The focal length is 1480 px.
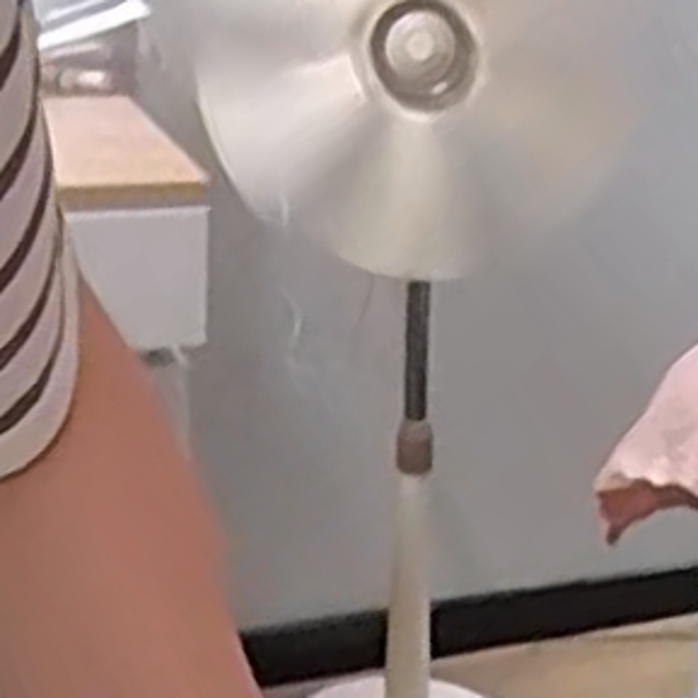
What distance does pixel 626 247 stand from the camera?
144.2 centimetres

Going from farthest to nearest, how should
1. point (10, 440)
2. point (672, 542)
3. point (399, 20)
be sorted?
point (672, 542)
point (399, 20)
point (10, 440)

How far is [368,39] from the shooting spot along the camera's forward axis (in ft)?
4.23

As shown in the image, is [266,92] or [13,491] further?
[266,92]

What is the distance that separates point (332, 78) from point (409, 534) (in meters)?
0.47

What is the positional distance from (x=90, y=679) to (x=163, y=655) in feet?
0.07

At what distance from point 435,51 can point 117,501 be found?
3.088ft

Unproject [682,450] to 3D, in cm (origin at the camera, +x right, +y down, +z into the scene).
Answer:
(25.0, 7.6, 109.5)

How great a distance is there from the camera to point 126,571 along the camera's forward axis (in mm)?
361

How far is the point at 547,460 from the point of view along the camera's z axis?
1.53 metres

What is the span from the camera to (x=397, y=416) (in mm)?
1476

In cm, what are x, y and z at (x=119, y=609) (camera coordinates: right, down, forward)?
(-5.5, 6.3, 36.0)

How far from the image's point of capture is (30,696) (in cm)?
37.1

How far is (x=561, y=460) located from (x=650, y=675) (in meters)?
0.38

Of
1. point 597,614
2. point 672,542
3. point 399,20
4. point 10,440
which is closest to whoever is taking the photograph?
point 10,440

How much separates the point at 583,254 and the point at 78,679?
1.16m

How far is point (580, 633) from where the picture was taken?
1.80 meters

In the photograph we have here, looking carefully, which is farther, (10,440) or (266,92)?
(266,92)

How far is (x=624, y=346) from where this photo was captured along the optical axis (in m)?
1.44

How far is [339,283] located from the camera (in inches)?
58.76

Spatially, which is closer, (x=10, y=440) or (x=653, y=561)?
(x=10, y=440)

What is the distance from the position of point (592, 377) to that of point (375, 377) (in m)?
0.22

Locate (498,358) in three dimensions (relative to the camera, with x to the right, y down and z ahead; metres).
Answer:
(0.157, 0.010, 1.541)
